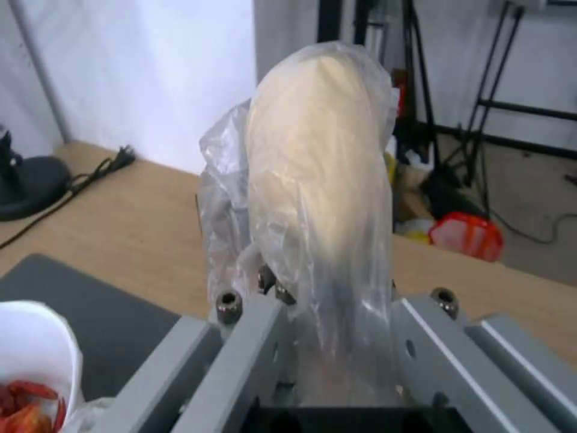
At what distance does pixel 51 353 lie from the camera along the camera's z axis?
0.317 m

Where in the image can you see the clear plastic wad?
(319, 180)

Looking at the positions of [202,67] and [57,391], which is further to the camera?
[202,67]

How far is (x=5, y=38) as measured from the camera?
1.982 ft

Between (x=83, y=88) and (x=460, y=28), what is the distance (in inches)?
99.22

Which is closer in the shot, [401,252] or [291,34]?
[401,252]

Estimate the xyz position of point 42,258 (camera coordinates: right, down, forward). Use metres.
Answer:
(-0.422, 0.052, 0.490)

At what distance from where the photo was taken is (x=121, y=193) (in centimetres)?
60.5

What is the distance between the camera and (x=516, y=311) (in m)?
0.447

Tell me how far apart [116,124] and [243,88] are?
0.339m

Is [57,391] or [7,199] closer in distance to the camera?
[57,391]

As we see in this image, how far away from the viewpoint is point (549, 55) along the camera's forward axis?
2.120m

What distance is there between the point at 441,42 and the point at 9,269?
2709 millimetres

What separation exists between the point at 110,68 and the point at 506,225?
7.213 feet

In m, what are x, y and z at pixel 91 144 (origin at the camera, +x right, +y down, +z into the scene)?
(-0.494, -0.138, 0.717)

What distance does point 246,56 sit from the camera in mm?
501

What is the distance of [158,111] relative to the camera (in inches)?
23.88

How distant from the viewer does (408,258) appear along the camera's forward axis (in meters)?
0.508
